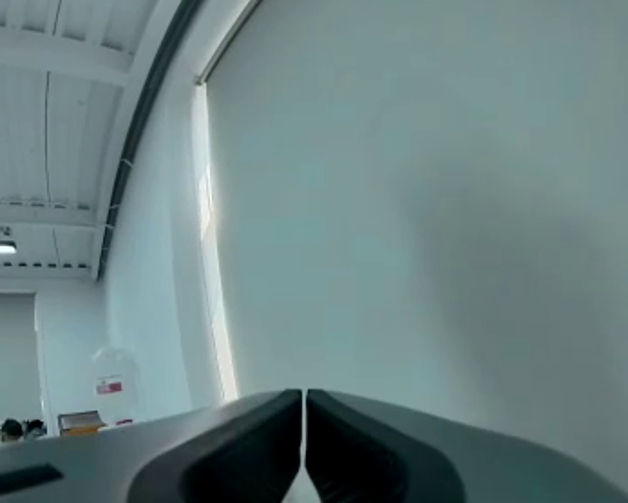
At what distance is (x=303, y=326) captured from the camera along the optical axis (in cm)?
68.2

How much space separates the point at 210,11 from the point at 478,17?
1.202 m

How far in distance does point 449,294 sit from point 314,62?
0.722 meters

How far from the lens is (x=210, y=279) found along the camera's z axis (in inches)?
38.54

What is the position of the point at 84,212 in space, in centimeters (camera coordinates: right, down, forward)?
(-251.7, -42.7, 243.6)

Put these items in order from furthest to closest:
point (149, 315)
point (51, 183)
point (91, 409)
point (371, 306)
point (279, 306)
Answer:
point (91, 409), point (51, 183), point (149, 315), point (279, 306), point (371, 306)

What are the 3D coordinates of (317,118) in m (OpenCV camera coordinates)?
(0.012, -0.357, 0.691)

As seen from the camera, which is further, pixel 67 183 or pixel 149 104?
pixel 67 183

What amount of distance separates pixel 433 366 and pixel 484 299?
149 mm

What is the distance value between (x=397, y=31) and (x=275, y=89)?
0.447 metres

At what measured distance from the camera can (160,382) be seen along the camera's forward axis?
1.072 meters

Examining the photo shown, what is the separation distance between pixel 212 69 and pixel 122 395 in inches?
79.58

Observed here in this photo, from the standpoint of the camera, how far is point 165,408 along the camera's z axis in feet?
3.398

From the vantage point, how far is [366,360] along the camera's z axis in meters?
0.547

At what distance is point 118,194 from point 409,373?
9.024 ft

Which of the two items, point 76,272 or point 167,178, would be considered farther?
point 76,272

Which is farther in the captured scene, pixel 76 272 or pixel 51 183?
pixel 76 272

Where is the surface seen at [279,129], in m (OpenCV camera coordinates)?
(-0.105, -0.380, 0.801)

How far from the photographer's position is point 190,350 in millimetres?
835

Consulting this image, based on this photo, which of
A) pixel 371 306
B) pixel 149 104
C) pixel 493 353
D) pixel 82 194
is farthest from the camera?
pixel 82 194

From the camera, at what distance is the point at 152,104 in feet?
5.025

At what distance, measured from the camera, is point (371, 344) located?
0.542 metres

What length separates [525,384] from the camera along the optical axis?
0.342 metres
